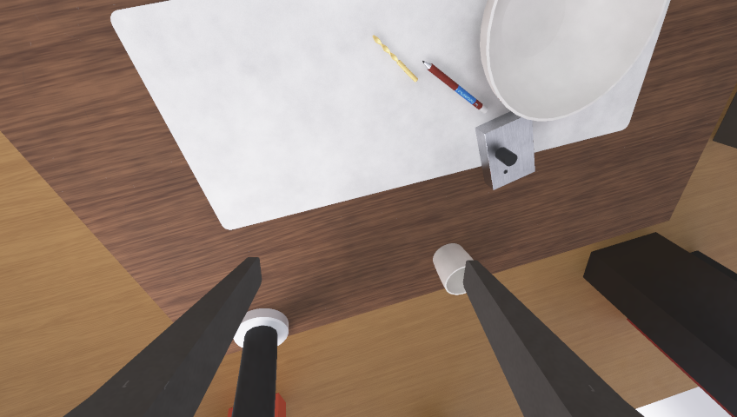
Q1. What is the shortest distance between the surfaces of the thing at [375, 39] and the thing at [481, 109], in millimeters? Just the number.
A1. 14

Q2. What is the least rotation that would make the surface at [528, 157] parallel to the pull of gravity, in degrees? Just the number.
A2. 90

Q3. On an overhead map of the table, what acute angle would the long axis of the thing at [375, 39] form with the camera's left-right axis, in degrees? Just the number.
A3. 41

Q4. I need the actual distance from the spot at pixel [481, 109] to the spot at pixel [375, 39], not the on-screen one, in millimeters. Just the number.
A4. 164

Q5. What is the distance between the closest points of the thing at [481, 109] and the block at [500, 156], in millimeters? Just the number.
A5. 17

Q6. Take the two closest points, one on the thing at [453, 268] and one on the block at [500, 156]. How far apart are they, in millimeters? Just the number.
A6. 119

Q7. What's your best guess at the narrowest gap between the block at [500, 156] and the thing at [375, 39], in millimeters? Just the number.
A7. 112

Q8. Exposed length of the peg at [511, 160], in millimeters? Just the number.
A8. 23

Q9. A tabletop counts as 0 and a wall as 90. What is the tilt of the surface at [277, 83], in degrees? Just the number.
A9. 0

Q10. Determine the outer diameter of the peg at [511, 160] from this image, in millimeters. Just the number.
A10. 18

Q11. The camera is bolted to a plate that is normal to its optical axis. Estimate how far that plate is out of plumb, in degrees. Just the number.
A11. 55

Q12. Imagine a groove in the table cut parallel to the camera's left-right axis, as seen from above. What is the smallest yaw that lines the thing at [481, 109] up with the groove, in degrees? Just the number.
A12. 34

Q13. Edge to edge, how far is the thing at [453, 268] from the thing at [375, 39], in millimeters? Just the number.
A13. 281

